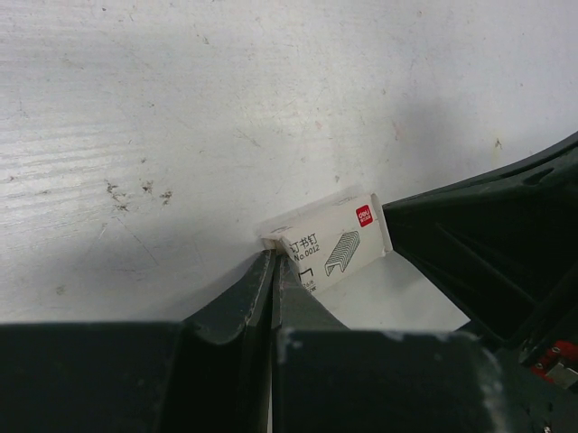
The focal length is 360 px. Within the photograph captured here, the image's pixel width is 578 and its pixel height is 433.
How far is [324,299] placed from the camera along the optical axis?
0.168 m

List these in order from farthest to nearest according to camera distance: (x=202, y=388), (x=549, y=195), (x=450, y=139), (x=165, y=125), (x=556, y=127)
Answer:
(x=556, y=127), (x=450, y=139), (x=165, y=125), (x=549, y=195), (x=202, y=388)

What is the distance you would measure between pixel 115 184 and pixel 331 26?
5.06 inches

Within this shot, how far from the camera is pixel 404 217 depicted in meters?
0.159

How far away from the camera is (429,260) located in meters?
0.157

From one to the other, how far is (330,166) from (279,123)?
33 mm

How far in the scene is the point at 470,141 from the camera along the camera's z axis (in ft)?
0.760

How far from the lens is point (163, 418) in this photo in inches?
1.26

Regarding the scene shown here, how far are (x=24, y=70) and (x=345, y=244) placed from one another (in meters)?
0.129

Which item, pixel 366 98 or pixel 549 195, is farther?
pixel 366 98

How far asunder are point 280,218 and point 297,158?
0.029 metres

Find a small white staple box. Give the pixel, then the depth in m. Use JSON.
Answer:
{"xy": [333, 244], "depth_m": 0.149}

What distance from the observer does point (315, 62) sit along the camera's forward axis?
0.170m

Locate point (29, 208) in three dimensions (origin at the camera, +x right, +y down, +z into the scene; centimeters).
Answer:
(-8.1, -0.4, 11.1)

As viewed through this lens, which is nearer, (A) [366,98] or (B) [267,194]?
(B) [267,194]

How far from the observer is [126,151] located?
12.6 centimetres

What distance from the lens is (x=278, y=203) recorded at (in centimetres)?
15.7

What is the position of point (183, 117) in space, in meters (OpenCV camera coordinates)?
(-0.040, -0.040, 0.137)
